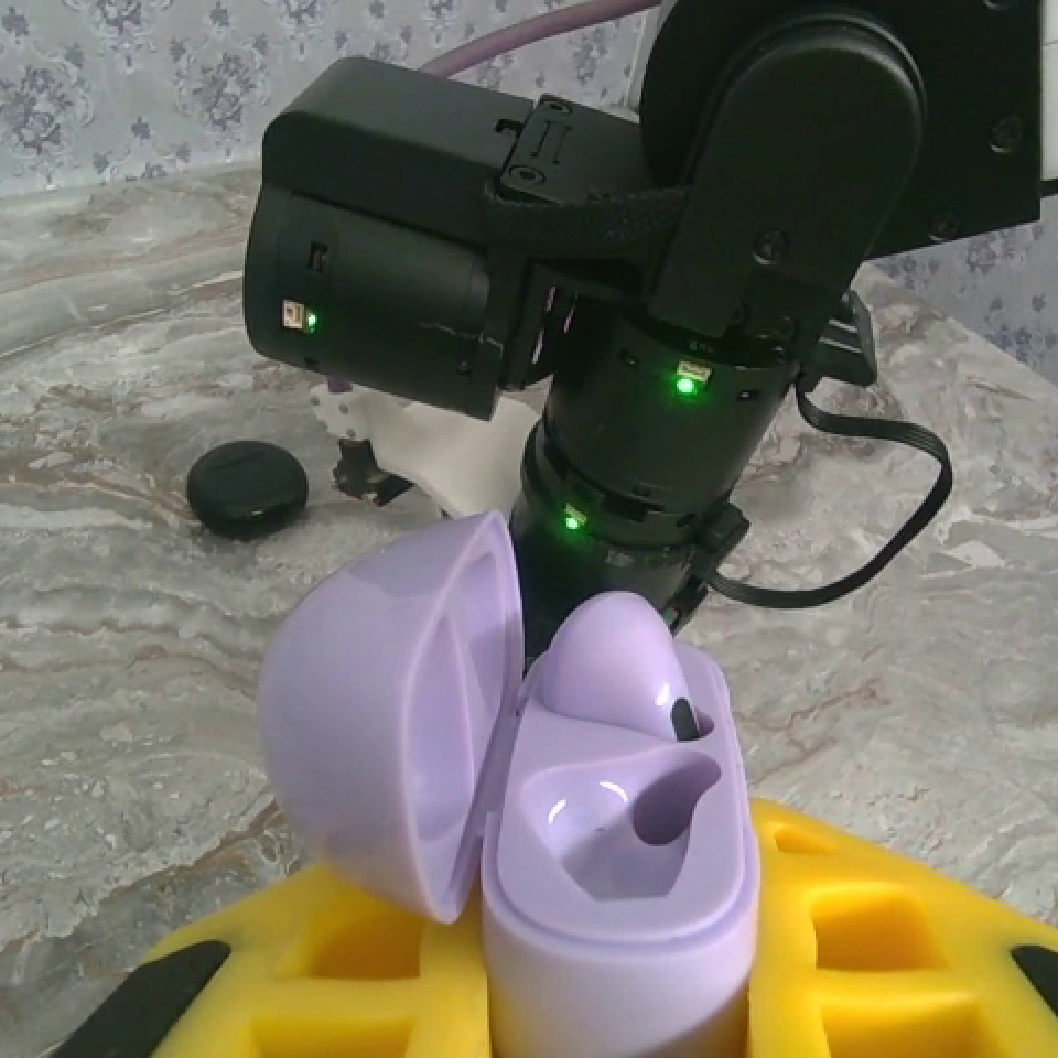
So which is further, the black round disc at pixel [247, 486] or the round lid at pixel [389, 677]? The black round disc
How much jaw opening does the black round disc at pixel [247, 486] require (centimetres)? Approx. 4.7 centimeters
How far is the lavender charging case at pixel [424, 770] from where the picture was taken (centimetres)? Approx. 6.0 centimeters
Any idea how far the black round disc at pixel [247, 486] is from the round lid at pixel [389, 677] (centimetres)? Approx. 33.8 centimeters
